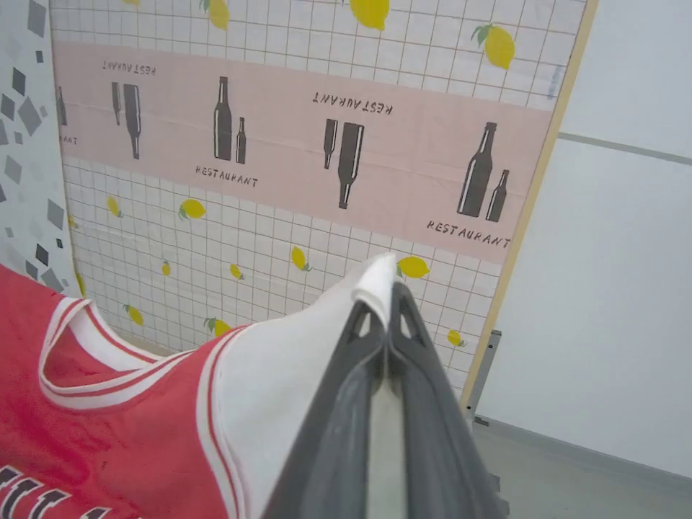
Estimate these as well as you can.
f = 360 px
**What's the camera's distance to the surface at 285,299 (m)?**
0.944 meters

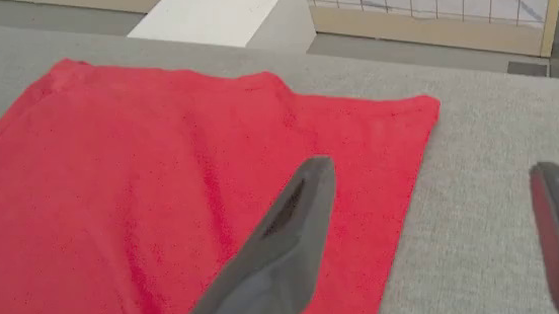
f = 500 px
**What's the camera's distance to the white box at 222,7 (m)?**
0.915 meters

